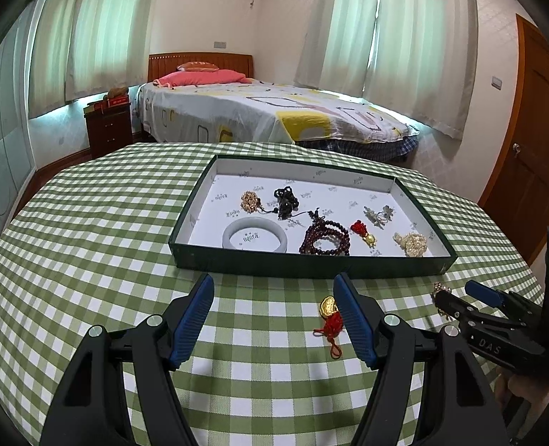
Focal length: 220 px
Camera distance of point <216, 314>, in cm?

Point <216, 314> appears at a camera distance of 16.7 cm.

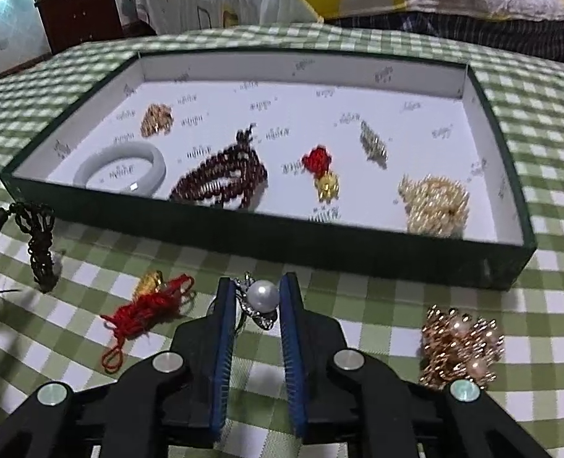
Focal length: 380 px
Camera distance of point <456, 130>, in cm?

Point <456, 130> appears at a camera distance of 27.0 cm.

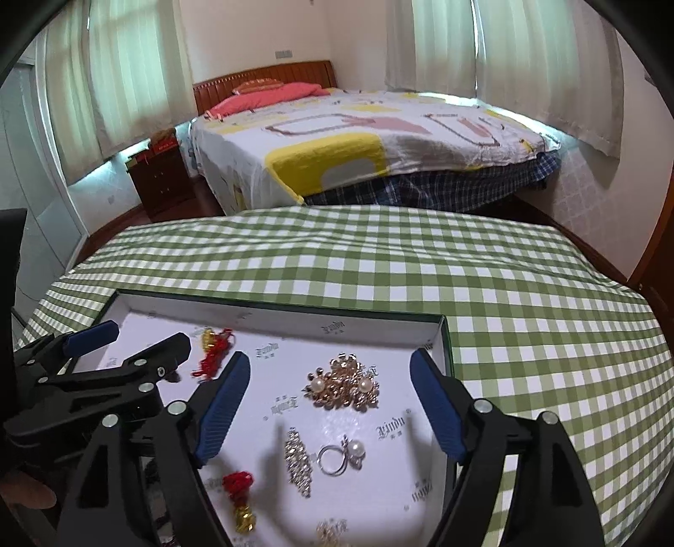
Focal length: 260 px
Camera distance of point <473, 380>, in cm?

Point <473, 380> appears at a camera distance of 15.8 cm.

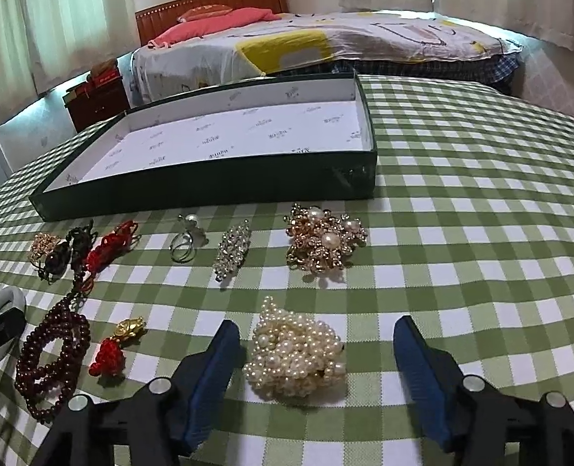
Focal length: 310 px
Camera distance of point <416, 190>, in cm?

Point <416, 190> appears at a camera distance of 19.2 cm.

